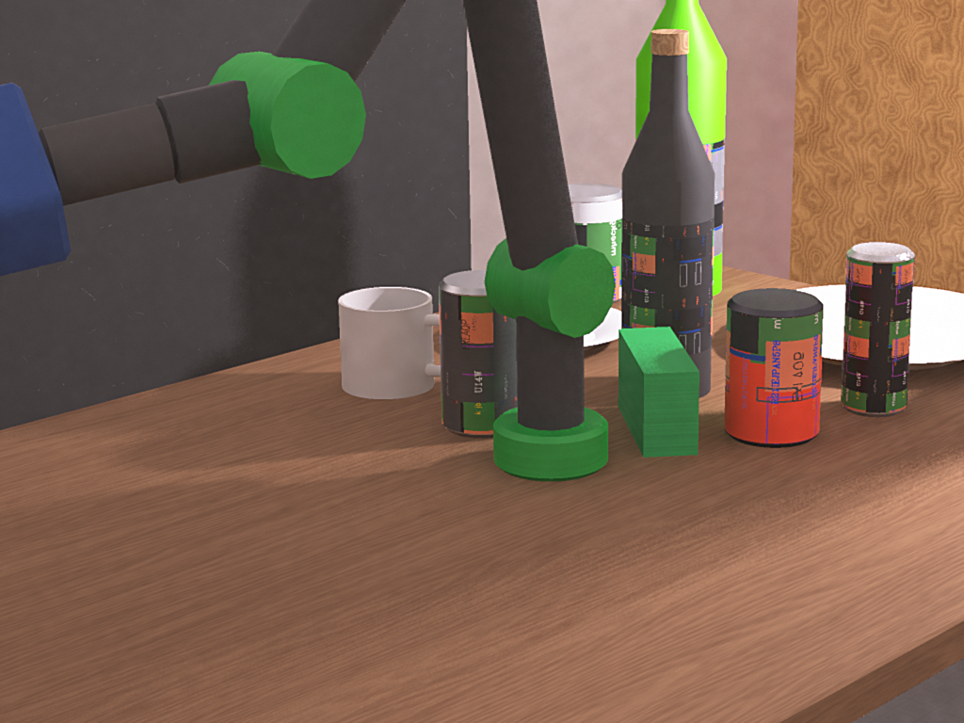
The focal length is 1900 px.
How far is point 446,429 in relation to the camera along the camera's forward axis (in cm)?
151.7

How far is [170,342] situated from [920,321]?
2.568 ft

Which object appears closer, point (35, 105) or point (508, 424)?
point (508, 424)

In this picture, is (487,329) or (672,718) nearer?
(672,718)

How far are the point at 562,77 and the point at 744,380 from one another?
9.400 feet

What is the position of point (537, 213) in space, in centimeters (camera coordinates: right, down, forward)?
(3.9, -10.5, 134.7)

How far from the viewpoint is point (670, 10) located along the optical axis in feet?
5.992

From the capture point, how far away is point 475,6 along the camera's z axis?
1290 mm

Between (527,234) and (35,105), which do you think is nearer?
(527,234)

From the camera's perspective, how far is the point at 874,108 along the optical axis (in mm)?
3118

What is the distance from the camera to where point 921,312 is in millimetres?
1789

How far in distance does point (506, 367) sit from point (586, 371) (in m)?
0.193

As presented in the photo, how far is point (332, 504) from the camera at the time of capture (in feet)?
4.477

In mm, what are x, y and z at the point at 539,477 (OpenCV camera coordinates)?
(43, 86, 1397)

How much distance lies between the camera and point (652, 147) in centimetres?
152.6

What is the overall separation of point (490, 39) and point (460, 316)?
0.253 m

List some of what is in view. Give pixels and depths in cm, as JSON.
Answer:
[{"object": "bottle", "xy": [669, 214], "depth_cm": 152.7}, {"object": "block", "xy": [658, 392], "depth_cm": 143.3}]

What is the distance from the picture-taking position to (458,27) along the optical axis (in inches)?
87.42
